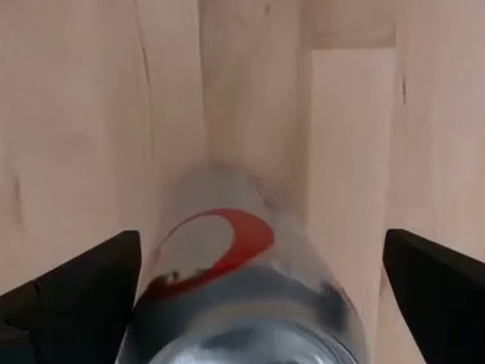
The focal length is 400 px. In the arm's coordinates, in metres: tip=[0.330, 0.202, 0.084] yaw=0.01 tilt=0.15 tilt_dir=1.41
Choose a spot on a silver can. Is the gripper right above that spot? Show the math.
Silver can: at (245, 328)
Going straight down, the gripper lands at: (269, 242)
Gap right in the picture ~ -0.008 m
Gap up in the picture ~ -0.005 m
Picture right, in the arm's axes = (cos(yaw), sin(yaw)) = (cos(0.01), sin(0.01)) = (1.000, 0.010)
Picture up, in the arm's axes = (-sin(yaw), cos(yaw)) = (-0.010, 1.000)
Move = gap right * picture right + gap up * picture up = -0.008 * (1.000, 0.010) + (-0.005) * (-0.010, 1.000) = (-0.008, -0.005) m
New position = tip + move = (0.330, 0.202) + (-0.008, -0.005) = (0.322, 0.197) m
Distance to move = sqrt((-0.008)**2 + (-0.005)**2) = 0.009 m
Lined up (within 0.02 m)? 0.009 < 0.02, so yes
